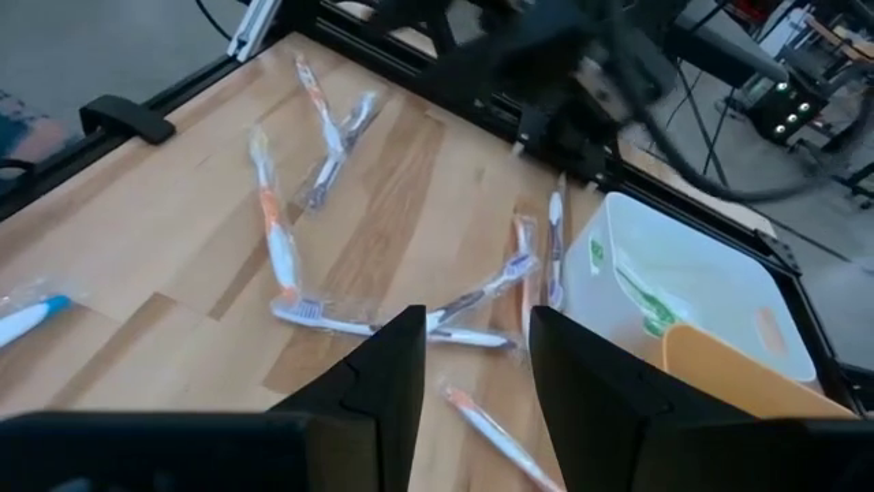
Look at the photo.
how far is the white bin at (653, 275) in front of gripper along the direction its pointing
around 328 millimeters

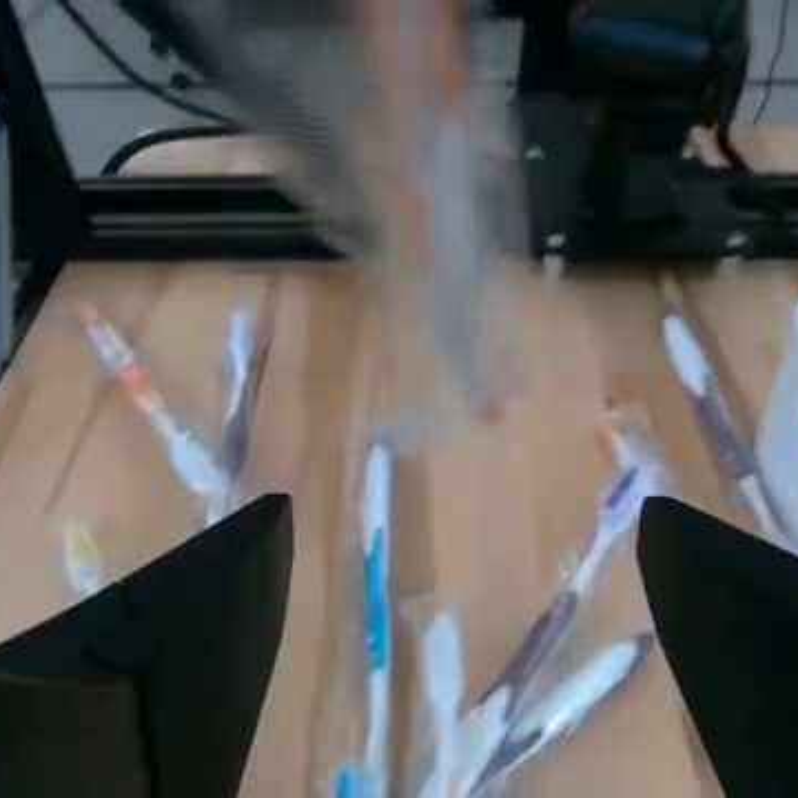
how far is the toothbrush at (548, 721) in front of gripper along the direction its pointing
around 100 millimeters

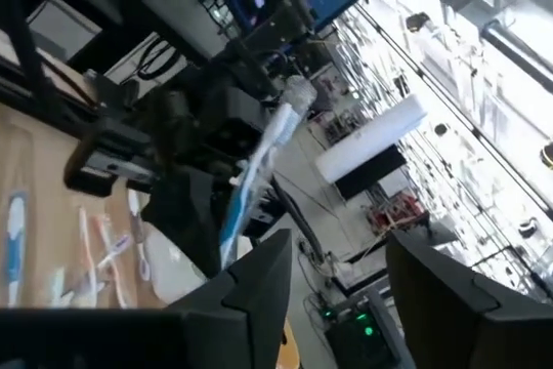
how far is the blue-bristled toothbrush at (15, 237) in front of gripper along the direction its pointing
around 225 millimeters

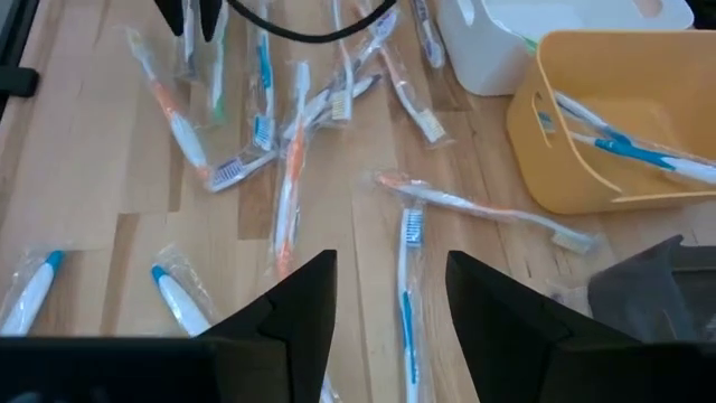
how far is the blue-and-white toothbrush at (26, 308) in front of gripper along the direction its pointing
around 97 millimeters

